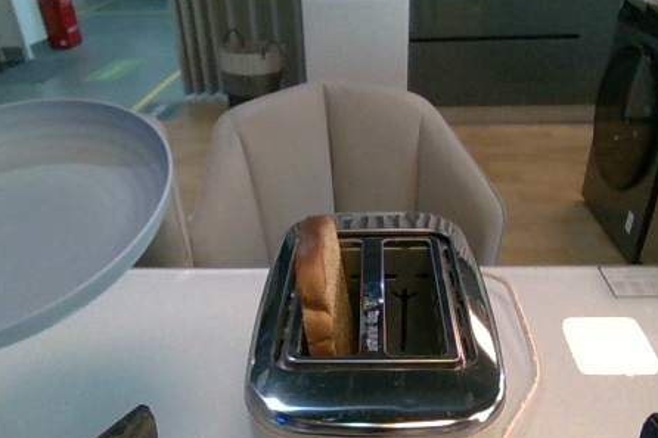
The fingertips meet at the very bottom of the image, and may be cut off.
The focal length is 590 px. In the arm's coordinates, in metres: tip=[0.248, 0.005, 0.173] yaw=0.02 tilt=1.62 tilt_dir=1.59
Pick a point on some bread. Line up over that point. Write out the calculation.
Bread: pixel (317, 286)
Going straight down, the gripper lands: below the image
Offset right in the image ~ -0.031 m
Offset up in the image ~ 0.251 m
Image right, in the arm's axes = (cos(yaw), sin(yaw)) = (cos(0.02), sin(0.02)) = (1.000, 0.020)
Image up, in the arm's axes = (-sin(yaw), cos(yaw)) = (-0.020, 1.000)
Move = offset right * image right + offset up * image up = -0.031 * (1.000, 0.020) + 0.251 * (-0.020, 1.000) = (-0.036, 0.250) m
New position = tip + move = (0.248, 0.005) + (-0.036, 0.250) = (0.212, 0.255) m
Length of the move = sqrt((-0.036)**2 + 0.250**2) = 0.253 m
Lined up before the move (within 0.02 m)? 0.253 >= 0.02, so no
